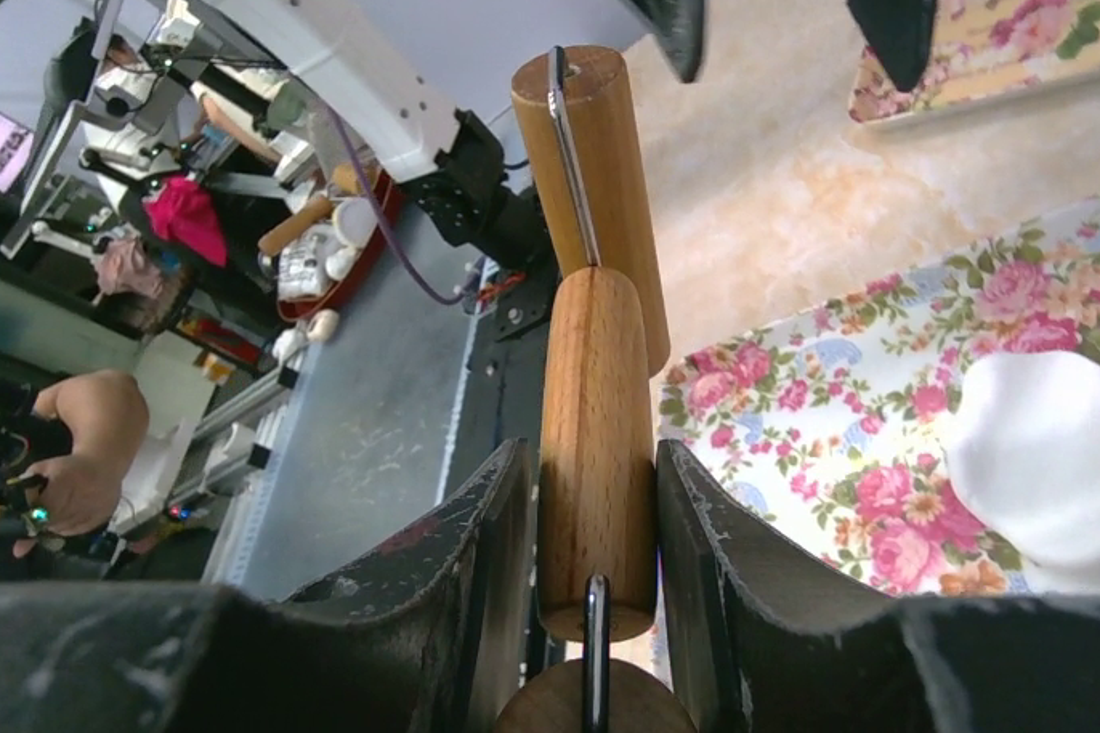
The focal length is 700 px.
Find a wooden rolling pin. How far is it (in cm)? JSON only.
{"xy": [318, 209], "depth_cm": 97.6}
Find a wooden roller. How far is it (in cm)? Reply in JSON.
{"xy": [597, 490], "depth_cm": 13.2}
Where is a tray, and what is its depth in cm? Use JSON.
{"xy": [1036, 26], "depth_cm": 40.1}
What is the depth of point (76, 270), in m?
4.348
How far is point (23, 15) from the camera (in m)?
2.736
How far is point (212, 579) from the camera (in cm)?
81.9
